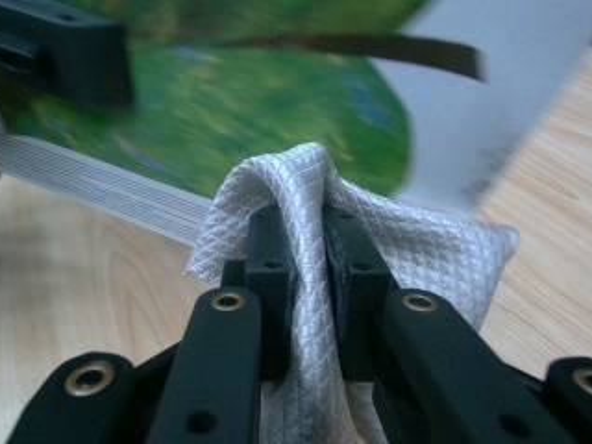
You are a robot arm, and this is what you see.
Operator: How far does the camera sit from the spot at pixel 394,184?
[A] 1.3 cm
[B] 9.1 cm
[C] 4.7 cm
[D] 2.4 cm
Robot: [B] 9.1 cm
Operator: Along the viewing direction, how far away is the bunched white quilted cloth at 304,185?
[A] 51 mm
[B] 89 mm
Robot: [B] 89 mm
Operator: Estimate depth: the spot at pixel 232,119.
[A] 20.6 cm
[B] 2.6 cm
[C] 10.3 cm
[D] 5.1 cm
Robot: [C] 10.3 cm
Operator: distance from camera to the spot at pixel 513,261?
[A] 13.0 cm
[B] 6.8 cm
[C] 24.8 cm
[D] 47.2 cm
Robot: [C] 24.8 cm
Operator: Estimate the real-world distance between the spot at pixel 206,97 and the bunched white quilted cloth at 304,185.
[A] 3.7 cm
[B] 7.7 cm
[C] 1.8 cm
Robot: [A] 3.7 cm
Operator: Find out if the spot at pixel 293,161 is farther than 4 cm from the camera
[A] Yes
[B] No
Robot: [A] Yes
